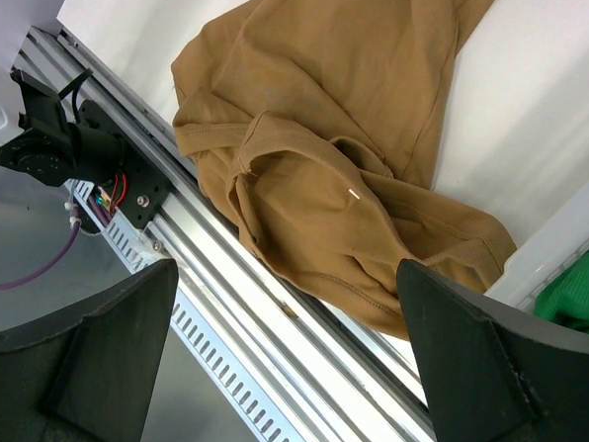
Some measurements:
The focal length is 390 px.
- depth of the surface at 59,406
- I'd estimate 2.9 in.
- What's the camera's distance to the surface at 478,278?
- The surface at 478,278 sits about 9.9 in away.
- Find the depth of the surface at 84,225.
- Close to 19.9 in.
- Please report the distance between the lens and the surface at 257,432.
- Its depth is about 14.4 in.
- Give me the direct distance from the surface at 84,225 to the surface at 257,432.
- Estimated: 13.4 in.
